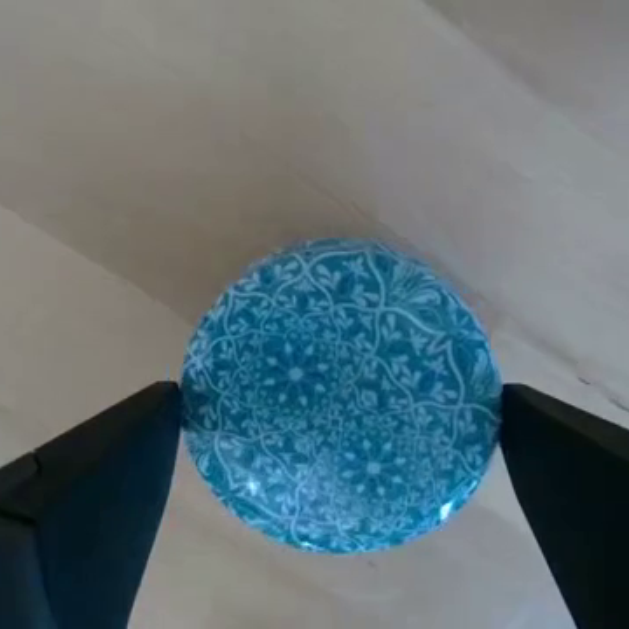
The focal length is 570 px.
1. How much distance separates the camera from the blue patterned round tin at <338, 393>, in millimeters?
105 millimeters
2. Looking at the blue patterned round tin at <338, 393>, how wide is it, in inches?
2.4 inches
